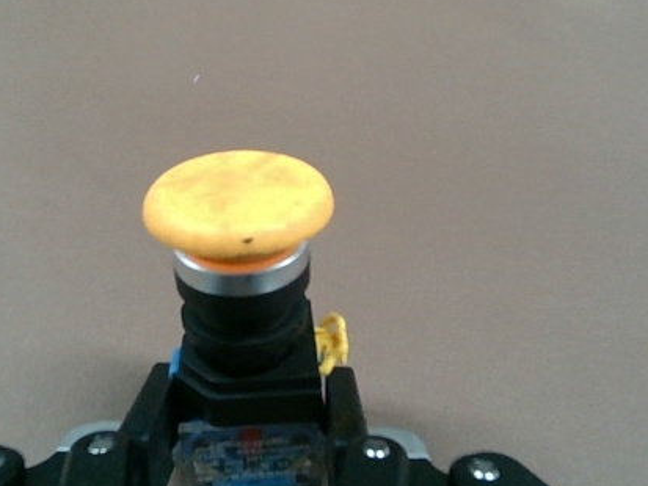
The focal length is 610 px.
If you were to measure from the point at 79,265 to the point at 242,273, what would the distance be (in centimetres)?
10.9

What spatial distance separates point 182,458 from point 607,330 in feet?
0.441

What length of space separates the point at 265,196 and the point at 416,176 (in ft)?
0.456

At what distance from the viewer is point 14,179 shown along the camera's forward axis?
0.775ft

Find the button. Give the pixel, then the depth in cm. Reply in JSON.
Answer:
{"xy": [240, 287], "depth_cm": 12.0}

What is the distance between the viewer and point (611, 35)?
0.353 metres

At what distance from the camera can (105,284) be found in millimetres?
199

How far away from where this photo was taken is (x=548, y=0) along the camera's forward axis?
1.273ft

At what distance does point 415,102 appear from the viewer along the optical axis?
29.0 centimetres

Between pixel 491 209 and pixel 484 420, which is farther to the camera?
pixel 491 209

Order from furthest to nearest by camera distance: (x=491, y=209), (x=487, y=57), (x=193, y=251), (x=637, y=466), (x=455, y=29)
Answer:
(x=455, y=29)
(x=487, y=57)
(x=491, y=209)
(x=637, y=466)
(x=193, y=251)

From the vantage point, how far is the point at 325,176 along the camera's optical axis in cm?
24.5

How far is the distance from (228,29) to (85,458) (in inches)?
11.06

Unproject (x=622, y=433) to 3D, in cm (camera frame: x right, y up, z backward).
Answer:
(8.0, -5.1, -17.1)

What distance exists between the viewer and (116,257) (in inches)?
8.19

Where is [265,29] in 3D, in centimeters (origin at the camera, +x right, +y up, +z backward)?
(-3.4, 12.4, -34.4)

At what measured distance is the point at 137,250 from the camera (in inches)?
8.31

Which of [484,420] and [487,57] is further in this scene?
[487,57]
